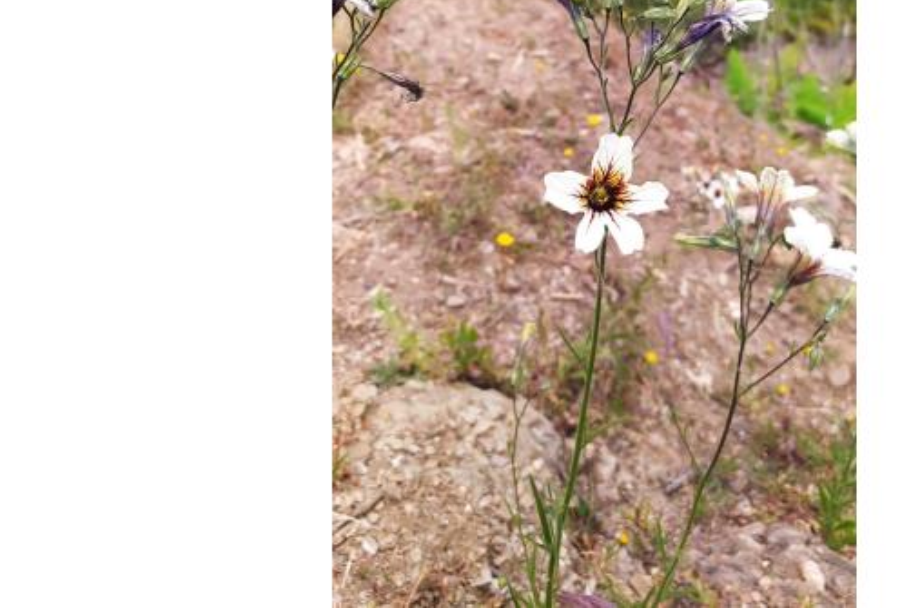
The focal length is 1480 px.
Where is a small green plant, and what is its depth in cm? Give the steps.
Position in the image: (839, 492)
Edge pixels: (833, 549), (848, 421)
Size in pixels = √((848 - 833)² + (549 - 421)²) = 129 px
Physical size ≈ 10.0 cm
Distance from the camera = focal length × physical size / size in pixels = 1480 × 10.0 / 129 = 114.7 cm
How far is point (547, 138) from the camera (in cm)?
127.8
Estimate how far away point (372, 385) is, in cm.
115.1
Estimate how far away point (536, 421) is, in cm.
115.9
